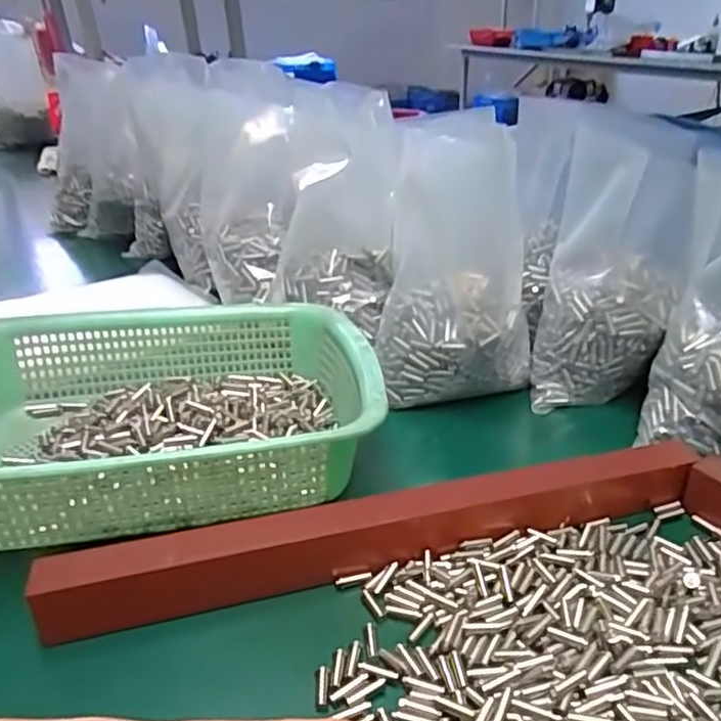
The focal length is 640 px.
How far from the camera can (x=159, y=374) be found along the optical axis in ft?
1.82

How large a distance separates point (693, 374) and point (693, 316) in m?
0.05

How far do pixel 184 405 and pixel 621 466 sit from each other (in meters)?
0.30

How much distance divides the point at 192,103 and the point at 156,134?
3.57 inches

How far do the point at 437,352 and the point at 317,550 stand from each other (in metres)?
0.21

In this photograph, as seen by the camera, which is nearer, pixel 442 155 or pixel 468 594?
pixel 468 594

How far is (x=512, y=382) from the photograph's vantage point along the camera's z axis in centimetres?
55.2

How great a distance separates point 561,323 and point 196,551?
339 mm

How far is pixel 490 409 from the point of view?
54.2cm

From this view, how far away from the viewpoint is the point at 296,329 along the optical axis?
1.826 feet

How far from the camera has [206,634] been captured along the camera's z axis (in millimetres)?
348

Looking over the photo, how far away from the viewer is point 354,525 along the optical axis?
0.36 metres

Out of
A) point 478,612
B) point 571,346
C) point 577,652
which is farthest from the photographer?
point 571,346

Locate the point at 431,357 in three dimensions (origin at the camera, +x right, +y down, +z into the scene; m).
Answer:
(0.058, -0.002, 0.514)

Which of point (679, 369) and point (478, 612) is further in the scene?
point (679, 369)

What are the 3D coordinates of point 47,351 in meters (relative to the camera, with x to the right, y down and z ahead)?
(-0.243, -0.005, 0.534)

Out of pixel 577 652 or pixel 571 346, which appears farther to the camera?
pixel 571 346

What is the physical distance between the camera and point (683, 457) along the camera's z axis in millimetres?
404

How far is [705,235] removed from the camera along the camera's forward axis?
44.0cm

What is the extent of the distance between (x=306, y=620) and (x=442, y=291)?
0.991ft

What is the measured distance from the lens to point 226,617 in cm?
35.5

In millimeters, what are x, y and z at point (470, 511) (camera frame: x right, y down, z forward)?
(70, 96, 394)

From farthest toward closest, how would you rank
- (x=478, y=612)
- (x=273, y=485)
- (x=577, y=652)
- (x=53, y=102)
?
(x=53, y=102) → (x=273, y=485) → (x=478, y=612) → (x=577, y=652)
